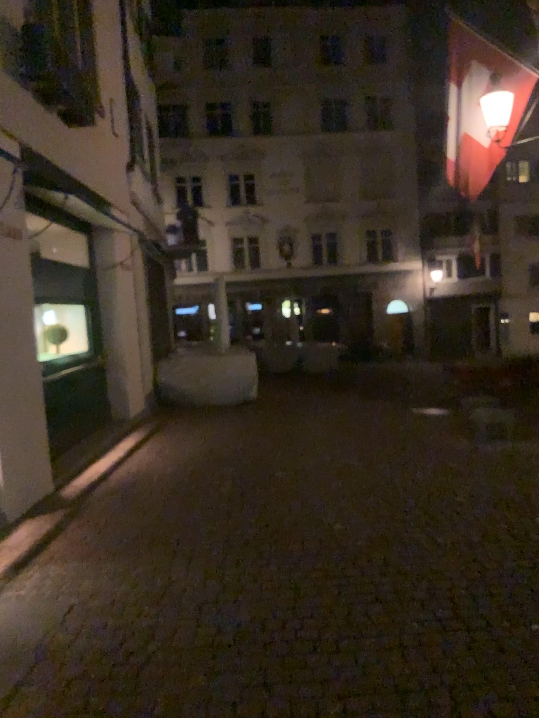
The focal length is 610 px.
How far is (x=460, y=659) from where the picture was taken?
8.45 ft

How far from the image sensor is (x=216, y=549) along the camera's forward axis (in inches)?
155

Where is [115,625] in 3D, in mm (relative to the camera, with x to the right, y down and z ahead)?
(-755, 1353, 2992)

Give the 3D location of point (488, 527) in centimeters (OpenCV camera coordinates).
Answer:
(150, 120, 414)

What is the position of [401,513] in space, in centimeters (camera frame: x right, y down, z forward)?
(98, 120, 448)

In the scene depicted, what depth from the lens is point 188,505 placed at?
16.0 feet

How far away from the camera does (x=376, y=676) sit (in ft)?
8.21

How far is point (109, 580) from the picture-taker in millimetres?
3502

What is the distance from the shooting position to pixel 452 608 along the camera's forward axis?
3.01 metres

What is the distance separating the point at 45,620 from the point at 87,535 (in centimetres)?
115

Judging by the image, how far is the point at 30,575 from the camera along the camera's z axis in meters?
3.59

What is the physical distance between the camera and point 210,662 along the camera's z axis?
267 cm

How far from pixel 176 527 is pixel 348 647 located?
1.94 m

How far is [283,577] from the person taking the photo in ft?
11.4
